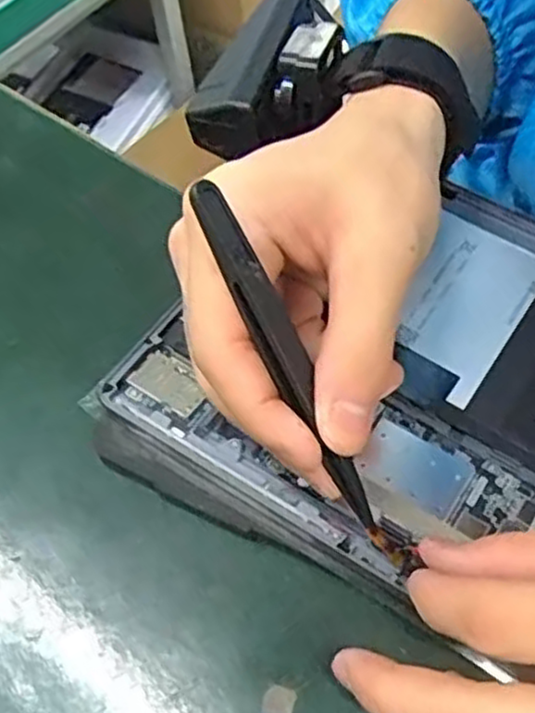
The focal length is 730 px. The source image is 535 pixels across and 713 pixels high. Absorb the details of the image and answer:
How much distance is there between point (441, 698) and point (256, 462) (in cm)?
10.6

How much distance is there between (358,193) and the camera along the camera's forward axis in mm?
218

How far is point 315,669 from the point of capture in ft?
0.766

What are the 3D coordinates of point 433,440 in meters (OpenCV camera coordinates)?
(0.061, 0.031, 0.257)

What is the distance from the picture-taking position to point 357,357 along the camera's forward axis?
0.677ft

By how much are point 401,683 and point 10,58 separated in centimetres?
73.3

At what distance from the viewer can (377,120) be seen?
0.240 metres

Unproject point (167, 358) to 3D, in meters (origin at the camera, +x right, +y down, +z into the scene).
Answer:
(-0.037, 0.002, 0.279)

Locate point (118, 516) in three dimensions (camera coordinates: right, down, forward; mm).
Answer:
(-53, 58, 263)

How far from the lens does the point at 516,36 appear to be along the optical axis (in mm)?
314

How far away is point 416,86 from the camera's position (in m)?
0.258

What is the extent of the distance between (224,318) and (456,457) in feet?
0.335

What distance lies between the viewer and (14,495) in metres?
0.267

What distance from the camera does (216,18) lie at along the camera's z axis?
39.46 inches

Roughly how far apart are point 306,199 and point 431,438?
0.098 m

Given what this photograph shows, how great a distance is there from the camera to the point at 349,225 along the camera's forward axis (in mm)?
215
